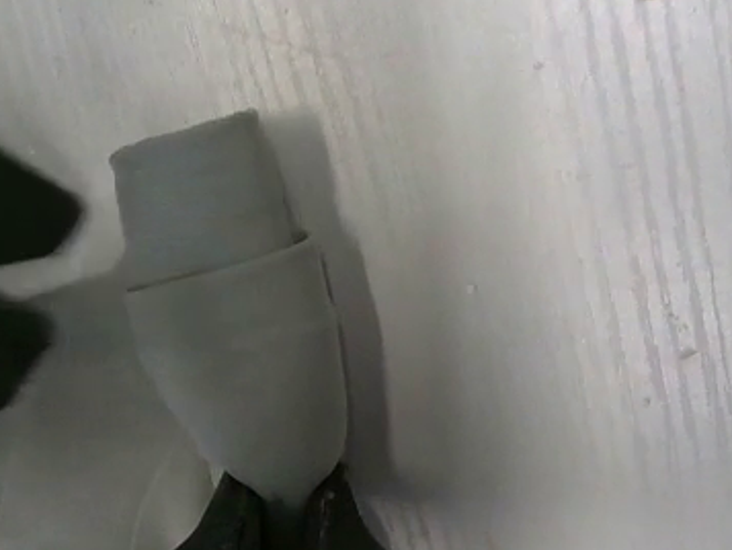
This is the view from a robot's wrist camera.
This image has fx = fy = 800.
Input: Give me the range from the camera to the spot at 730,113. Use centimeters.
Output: 12.7 centimeters
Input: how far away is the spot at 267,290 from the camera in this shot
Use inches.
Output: 5.3 inches
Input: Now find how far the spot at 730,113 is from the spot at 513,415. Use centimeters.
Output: 6.0 centimeters
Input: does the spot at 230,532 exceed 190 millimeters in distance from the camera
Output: nope
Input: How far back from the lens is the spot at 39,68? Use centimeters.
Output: 14.0 centimeters
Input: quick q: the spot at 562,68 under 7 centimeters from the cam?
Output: nope
